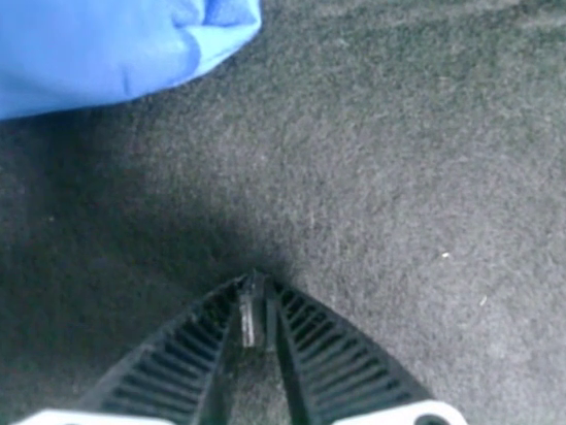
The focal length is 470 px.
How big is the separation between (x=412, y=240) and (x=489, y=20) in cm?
5.9

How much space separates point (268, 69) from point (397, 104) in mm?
34

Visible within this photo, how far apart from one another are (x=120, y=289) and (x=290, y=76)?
0.236 feet

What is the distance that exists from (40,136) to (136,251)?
0.130 feet

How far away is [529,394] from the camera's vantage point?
123 mm

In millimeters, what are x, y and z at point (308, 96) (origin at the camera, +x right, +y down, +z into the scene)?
(7, -30, 120)

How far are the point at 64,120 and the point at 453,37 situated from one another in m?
0.103

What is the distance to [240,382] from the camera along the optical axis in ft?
0.411

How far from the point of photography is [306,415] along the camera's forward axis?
80 millimetres

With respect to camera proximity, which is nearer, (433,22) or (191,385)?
(191,385)

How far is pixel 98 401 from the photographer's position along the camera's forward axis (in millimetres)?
78

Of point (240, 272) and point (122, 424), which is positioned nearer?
point (122, 424)

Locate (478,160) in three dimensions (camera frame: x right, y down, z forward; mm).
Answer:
(50, -13, 120)

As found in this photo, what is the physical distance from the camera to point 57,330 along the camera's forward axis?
0.418 feet

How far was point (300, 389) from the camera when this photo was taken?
85 millimetres

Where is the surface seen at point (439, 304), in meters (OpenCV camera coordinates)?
(0.041, 0.024, 0.123)

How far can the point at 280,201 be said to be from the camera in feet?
0.400

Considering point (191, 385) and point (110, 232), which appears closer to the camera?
point (191, 385)

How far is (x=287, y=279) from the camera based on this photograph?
12.4 centimetres

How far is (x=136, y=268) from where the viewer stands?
12.6 centimetres

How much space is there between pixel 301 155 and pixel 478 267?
5.4 cm
